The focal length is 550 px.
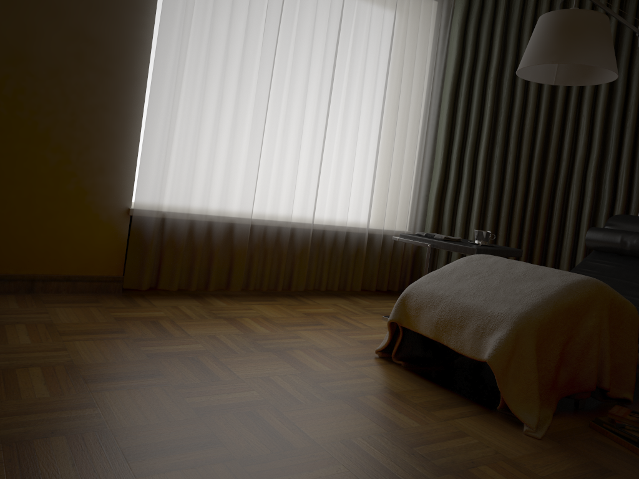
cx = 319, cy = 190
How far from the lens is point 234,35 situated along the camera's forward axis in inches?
127

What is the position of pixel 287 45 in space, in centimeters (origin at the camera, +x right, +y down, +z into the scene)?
(-19, -90, 341)

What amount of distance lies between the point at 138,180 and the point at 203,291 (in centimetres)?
82

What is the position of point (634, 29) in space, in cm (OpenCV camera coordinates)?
(176, -90, 308)

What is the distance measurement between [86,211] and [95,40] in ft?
2.97

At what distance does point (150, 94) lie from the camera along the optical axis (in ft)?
9.81

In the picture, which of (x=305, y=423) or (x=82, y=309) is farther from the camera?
(x=82, y=309)

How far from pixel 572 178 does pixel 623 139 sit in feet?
1.39

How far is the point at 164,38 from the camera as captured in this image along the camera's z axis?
301cm

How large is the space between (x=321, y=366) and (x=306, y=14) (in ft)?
7.25

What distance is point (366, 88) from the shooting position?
3.80m

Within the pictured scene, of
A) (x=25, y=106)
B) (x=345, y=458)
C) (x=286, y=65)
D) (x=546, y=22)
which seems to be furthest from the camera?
(x=286, y=65)

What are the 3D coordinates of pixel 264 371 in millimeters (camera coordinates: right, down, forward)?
(-212, 698, 2118)

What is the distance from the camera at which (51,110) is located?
2.80m

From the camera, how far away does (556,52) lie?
2.47 meters

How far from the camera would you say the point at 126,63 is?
118 inches

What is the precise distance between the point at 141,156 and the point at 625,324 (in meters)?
2.46

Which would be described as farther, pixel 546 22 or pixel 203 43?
pixel 203 43

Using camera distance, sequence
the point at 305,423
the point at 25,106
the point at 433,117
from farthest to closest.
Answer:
the point at 433,117 → the point at 25,106 → the point at 305,423

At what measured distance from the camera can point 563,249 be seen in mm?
3970

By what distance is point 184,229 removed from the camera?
311 cm

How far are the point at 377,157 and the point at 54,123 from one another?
6.70 ft

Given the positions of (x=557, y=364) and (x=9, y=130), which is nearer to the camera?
(x=557, y=364)
